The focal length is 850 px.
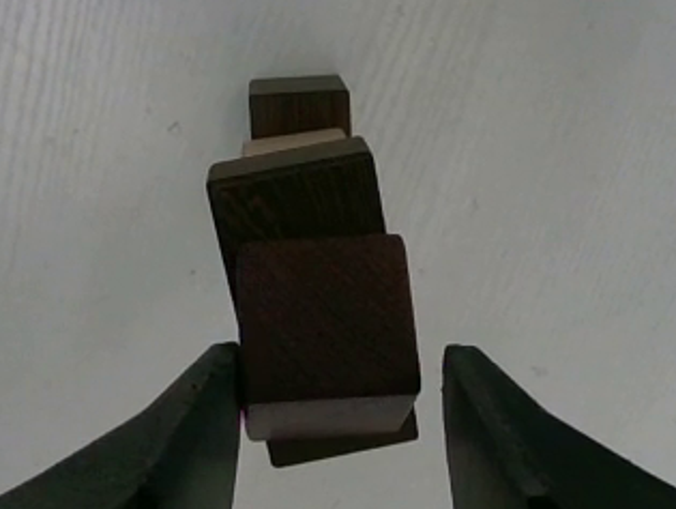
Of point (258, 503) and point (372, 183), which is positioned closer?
point (372, 183)

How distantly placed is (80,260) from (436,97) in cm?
13.1

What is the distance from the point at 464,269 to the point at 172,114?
0.372ft

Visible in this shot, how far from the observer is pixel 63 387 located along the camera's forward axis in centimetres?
30.3

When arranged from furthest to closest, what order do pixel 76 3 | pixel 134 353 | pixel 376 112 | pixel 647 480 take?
1. pixel 134 353
2. pixel 376 112
3. pixel 76 3
4. pixel 647 480

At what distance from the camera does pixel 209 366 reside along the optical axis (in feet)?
0.411

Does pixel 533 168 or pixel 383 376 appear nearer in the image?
pixel 383 376

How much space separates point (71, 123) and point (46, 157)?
0.014m

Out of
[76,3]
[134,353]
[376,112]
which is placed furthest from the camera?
[134,353]

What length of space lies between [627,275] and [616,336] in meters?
0.024

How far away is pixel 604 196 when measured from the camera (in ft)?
0.966

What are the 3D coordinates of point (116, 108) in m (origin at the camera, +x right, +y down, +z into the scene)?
(-0.070, -0.047, 0.270)

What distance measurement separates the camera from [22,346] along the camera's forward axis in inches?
11.67

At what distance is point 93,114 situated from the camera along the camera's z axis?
0.270 metres

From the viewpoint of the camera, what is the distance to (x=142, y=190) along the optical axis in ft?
0.919

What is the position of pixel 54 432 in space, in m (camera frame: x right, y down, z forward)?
(-0.103, 0.065, 0.309)

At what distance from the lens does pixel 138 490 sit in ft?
0.270

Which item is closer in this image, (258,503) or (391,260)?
(391,260)

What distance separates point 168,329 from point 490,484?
21.6 cm

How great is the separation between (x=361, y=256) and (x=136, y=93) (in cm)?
15.1

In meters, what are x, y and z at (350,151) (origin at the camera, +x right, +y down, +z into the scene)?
(0.002, -0.018, 0.150)

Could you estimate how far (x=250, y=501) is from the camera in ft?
1.074

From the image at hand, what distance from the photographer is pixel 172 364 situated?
0.995 feet
